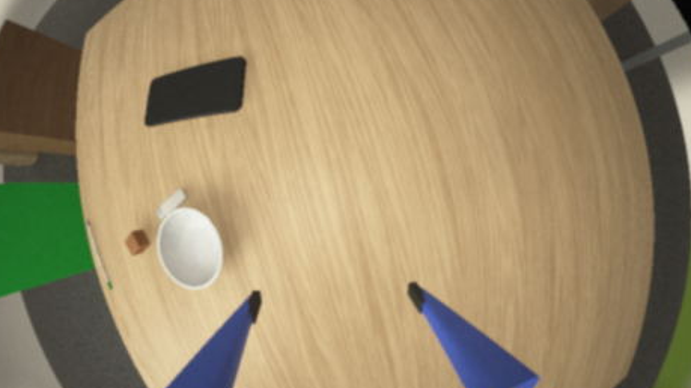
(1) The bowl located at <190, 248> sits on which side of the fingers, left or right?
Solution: left
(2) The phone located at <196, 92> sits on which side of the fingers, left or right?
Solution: left
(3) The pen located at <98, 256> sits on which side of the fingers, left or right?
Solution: left
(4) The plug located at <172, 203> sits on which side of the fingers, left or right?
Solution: left
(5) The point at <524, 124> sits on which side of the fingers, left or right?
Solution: right
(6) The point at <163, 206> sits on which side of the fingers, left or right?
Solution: left
